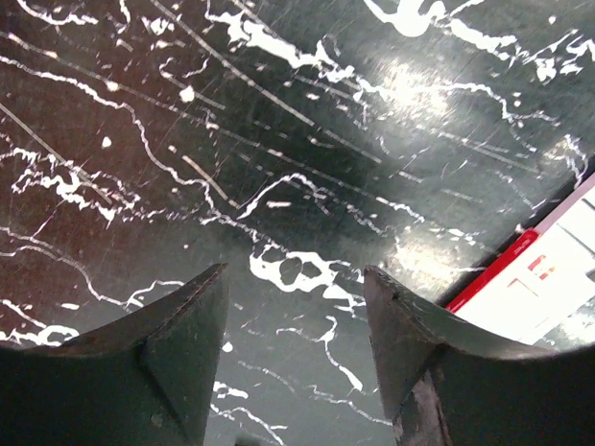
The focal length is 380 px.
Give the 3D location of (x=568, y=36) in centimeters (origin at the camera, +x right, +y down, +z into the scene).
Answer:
(10.6, -7.3, 14.5)

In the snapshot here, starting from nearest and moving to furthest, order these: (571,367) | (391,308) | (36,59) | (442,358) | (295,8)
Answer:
1. (571,367)
2. (442,358)
3. (391,308)
4. (295,8)
5. (36,59)

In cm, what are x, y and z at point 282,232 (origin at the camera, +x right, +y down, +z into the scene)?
(-0.7, 0.5, 18.6)

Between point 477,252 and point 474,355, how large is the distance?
130 mm

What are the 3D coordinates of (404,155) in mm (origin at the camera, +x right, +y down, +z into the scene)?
(48, -30, 167)

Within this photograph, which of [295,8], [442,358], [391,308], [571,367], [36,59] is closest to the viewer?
[571,367]

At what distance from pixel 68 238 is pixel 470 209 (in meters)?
0.207

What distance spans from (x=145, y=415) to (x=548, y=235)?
0.555ft

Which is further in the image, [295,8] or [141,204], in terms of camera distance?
[141,204]

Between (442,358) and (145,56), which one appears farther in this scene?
(145,56)

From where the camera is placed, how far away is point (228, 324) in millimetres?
208

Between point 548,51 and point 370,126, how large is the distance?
0.244 ft

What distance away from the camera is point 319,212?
0.592 ft

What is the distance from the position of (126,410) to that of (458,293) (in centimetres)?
16.4

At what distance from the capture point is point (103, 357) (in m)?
0.055

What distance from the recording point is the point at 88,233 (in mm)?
200

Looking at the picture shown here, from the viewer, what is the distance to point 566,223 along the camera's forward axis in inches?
6.32

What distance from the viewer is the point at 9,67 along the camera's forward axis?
6.95 inches

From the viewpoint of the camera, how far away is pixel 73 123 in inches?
7.14

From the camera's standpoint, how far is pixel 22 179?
195 mm

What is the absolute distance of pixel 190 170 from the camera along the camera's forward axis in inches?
7.15

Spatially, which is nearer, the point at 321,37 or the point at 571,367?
the point at 571,367

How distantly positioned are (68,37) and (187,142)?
0.069 m
